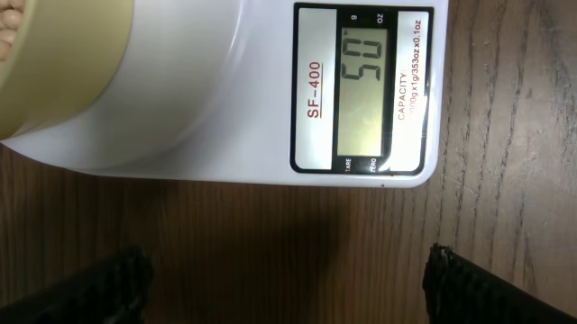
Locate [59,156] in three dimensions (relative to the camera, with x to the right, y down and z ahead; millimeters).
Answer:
(-96, -3, 120)

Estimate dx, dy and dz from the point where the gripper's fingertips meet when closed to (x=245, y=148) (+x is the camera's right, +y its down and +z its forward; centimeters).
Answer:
(-1.8, -4.0, 2.7)

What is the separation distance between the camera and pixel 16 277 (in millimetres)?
172

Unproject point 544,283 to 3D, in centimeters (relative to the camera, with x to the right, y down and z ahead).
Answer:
(12.0, 5.7, 13.6)

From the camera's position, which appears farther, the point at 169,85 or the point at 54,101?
the point at 169,85

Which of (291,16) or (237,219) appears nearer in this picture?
(291,16)

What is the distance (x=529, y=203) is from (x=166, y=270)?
18.5 centimetres

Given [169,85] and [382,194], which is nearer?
[169,85]

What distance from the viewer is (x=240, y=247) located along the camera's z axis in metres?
0.153

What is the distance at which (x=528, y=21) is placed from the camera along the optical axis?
12.7 centimetres

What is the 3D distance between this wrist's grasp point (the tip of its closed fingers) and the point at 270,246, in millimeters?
57

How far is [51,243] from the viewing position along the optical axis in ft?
0.547

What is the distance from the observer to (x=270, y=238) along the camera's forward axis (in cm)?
15.0

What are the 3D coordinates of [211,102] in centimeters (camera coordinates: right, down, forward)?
(-3.1, -2.4, 11.4)

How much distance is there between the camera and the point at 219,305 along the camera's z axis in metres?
0.157

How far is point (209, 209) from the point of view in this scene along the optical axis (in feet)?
0.502

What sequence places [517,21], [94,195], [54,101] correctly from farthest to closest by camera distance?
[94,195]
[517,21]
[54,101]

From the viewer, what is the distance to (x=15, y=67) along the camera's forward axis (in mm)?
66

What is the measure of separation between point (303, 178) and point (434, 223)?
70 millimetres

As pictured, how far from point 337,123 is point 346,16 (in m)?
0.043

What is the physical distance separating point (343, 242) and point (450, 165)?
63mm

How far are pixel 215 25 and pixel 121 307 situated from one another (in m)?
0.097

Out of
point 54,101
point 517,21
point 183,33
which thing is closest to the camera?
point 54,101

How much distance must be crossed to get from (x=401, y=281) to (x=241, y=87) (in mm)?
119

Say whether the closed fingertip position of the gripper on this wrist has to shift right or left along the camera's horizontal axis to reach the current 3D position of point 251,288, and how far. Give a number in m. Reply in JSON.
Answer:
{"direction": "left", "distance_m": 0.020}

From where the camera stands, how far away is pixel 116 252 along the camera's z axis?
0.162 m

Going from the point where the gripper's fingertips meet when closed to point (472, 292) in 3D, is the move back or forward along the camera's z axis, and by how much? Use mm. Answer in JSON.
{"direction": "back", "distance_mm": 24}
